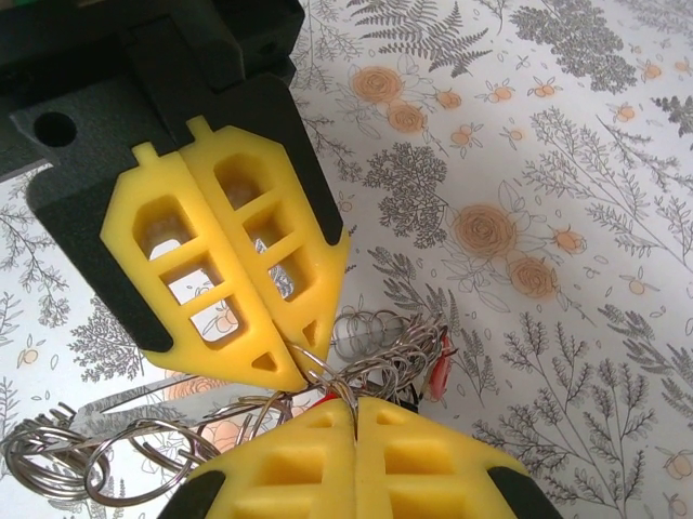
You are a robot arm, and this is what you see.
Order the spot at pixel 326,91 and the spot at pixel 619,442 by distance to the camera: which is closest? Format: JSON
Answer:
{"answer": "spot at pixel 619,442"}
Is the spot at pixel 66,52 more in the foreground than the spot at pixel 539,248? Format: JSON
Answer:
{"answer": true}
Give the depth of the spot at pixel 182,330 relative to the camera. Give it in mm. Format: JSON
Answer:
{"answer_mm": 87}
Depth ordering question: the spot at pixel 623,197 in front of the spot at pixel 267,463 relative to the camera? Format: JSON
Answer:
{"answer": false}
What's the length of the vector from the spot at pixel 66,52 to the spot at pixel 182,330 (mm)? Format: JSON
Answer:
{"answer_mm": 55}
I want to know how far the spot at pixel 619,442 is from the spot at pixel 267,463. Give it in mm. Format: JSON
Answer:
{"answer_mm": 226}
Any idea how far the spot at pixel 623,197 is from the spot at pixel 326,91 (mm)? Format: JSON
Answer:
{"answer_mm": 228}
